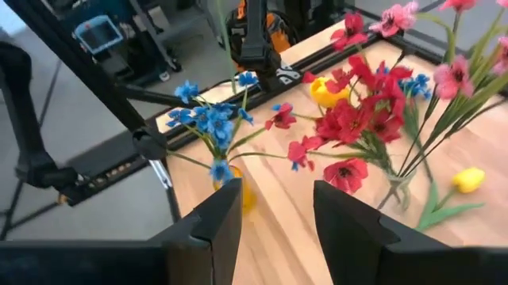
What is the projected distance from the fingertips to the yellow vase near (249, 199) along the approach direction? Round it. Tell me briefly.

I'd say 36 cm.

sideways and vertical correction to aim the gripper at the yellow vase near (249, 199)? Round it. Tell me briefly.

About 2 cm to the left and 24 cm down.

